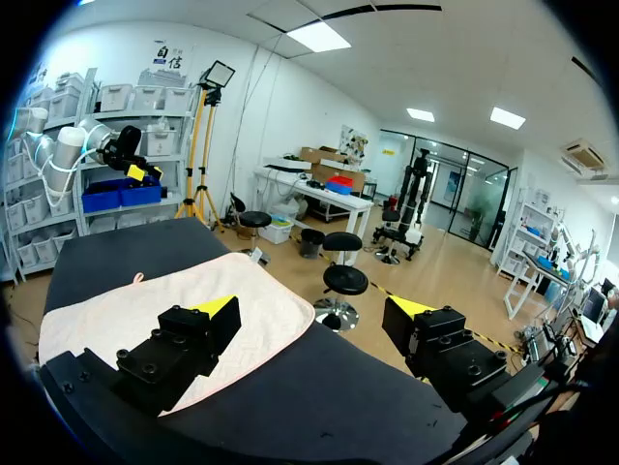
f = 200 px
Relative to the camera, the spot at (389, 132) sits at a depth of 430 centimetres.
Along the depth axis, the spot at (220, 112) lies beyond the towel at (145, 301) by 146 centimetres.
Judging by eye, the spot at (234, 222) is 243 centimetres from the camera.
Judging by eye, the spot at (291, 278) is 173 centimetres from the camera.
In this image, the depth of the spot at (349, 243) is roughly 137 centimetres.
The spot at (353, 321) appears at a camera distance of 134 centimetres.
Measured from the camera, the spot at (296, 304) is 46 centimetres away.
